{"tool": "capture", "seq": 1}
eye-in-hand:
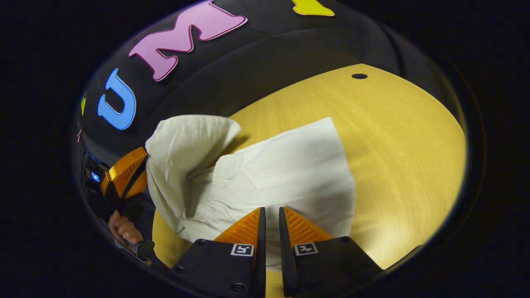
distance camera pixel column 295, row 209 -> around 15.9 cm
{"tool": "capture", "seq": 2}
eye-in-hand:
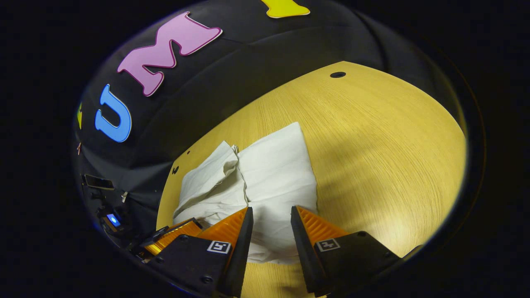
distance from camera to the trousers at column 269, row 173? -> around 22.5 cm
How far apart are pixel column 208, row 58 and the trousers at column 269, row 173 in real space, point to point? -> around 44.1 cm
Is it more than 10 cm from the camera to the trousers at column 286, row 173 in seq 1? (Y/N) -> Y
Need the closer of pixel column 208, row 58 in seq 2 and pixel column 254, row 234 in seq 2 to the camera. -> pixel column 254, row 234 in seq 2
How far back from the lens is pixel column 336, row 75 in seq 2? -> around 32.3 cm
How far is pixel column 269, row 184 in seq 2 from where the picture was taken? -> around 20.8 cm
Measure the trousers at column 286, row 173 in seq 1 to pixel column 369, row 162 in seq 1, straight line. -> around 13.4 cm
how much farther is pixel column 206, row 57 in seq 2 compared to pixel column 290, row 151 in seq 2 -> around 6.0 cm
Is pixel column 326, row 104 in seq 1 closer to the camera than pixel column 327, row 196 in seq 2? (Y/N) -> N
